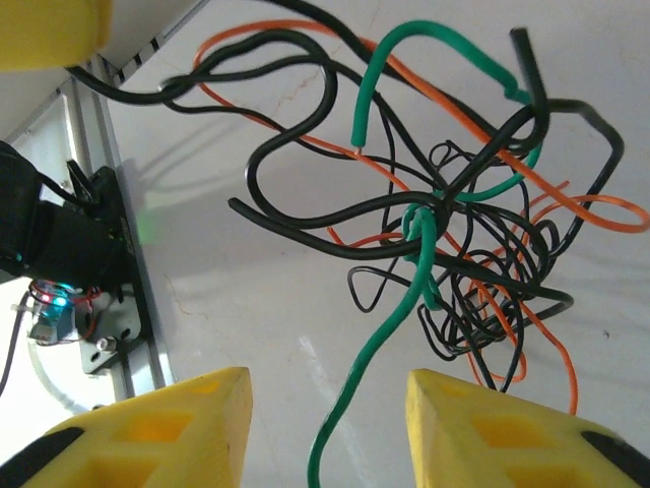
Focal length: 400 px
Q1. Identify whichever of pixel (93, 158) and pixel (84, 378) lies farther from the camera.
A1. Pixel (93, 158)

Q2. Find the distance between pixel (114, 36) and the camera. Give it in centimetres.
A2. 50.3 cm

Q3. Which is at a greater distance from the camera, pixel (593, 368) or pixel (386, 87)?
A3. Pixel (386, 87)

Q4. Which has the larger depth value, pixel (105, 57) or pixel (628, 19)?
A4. Pixel (105, 57)

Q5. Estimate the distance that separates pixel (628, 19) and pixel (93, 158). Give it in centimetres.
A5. 46.9 cm

